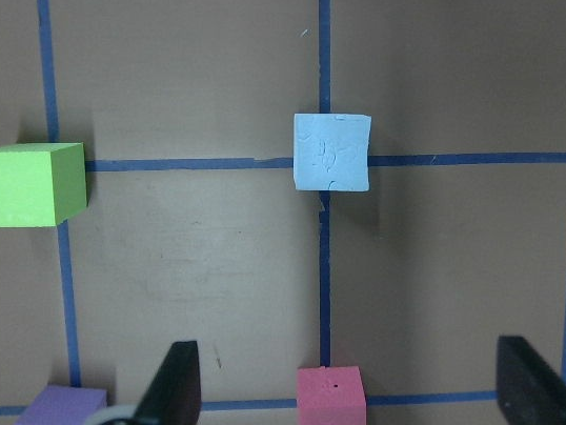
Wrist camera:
<question>Tell me the along-axis distance from the gripper's tips to the red block near (330, 393).</question>
<answer>25.8 cm</answer>
<question>Please tell me if, in the camera image, the end effector must shift up or down to be aimed at the red block near (330, 393).</question>
<answer>down</answer>
